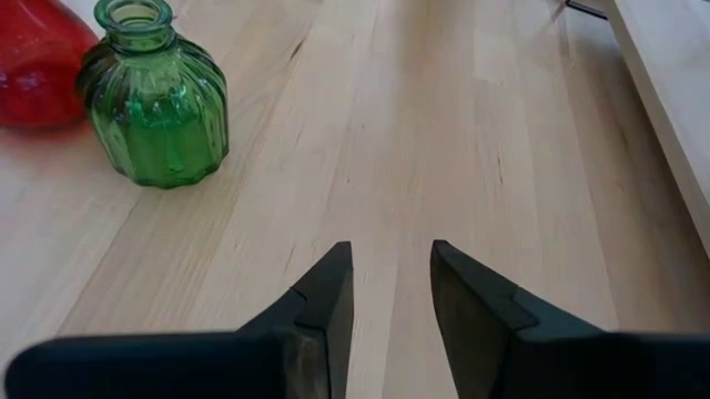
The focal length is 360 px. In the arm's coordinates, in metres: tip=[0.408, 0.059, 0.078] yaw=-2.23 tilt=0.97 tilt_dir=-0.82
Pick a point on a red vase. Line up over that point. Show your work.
Red vase: at (48, 38)
Where the gripper would land: (338, 330)
Gap right in the picture ≈ -0.154 m
Gap up in the picture ≈ 0.115 m
Picture right, in the arm's axes = (cos(yaw), sin(yaw)) = (cos(-2.23), sin(-2.23)) = (-0.612, -0.790)
Picture up, in the arm's axes = (-sin(yaw), cos(yaw)) = (0.790, -0.612)
Move = gap right × picture right + gap up × picture up = -0.154 × (-0.612, -0.790) + 0.115 × (0.790, -0.612) = (0.185, 0.051) m
New position = tip + move = (0.408, 0.059) + (0.185, 0.051) = (0.593, 0.110) m
Distance to move = √(0.185² + 0.051²) = 0.192 m
Lined up to begin with (within 0.02 m)? 0.192 ≥ 0.02, so no
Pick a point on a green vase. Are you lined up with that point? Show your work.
Green vase: at (151, 84)
Where the gripper would land: (338, 330)
Gap right in the picture ≈ -0.095 m
Gap up in the picture ≈ 0.082 m
Picture right, in the arm's axes = (cos(yaw), sin(yaw)) = (cos(-2.23), sin(-2.23)) = (-0.612, -0.790)
Picture up, in the arm's axes = (-sin(yaw), cos(yaw)) = (0.790, -0.612)
Move = gap right × picture right + gap up × picture up = -0.095 × (-0.612, -0.790) + 0.082 × (0.790, -0.612) = (0.123, 0.025) m
New position = tip + move = (0.408, 0.059) + (0.123, 0.025) = (0.531, 0.084) m
Distance to move = √(0.123² + 0.025²) = 0.126 m
Lined up (within 0.02 m)? 0.126 ≥ 0.02, so no
